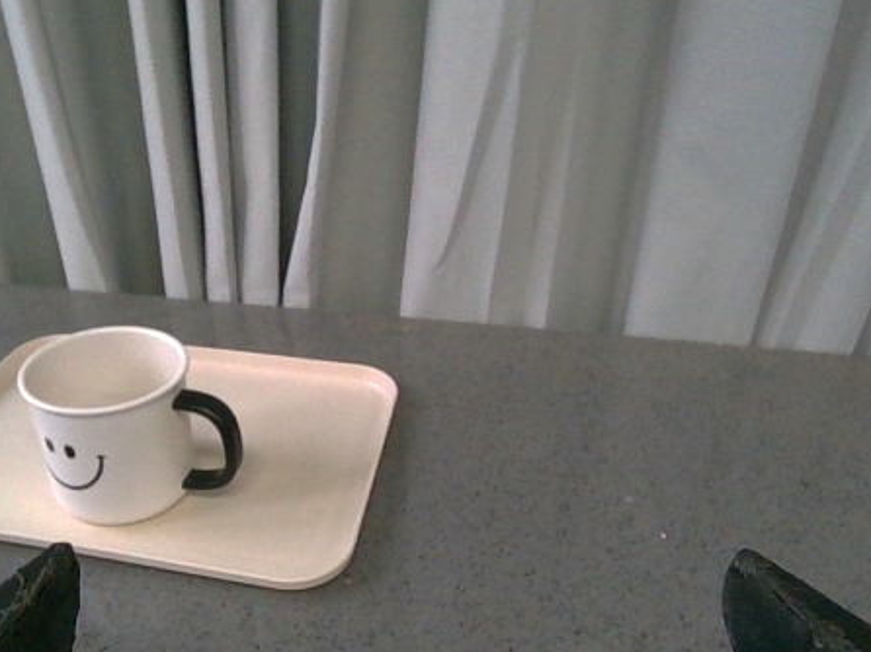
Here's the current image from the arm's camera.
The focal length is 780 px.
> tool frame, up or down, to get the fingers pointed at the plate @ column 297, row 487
down
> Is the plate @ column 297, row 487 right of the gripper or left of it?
left
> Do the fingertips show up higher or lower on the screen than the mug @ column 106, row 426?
lower
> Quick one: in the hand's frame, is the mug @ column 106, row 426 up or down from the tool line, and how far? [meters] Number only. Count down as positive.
0.145
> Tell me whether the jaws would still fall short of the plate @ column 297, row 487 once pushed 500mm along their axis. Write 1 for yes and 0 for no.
0
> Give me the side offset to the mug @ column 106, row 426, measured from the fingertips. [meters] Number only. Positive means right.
-0.129
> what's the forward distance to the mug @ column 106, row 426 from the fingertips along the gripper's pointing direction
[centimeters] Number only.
26.4
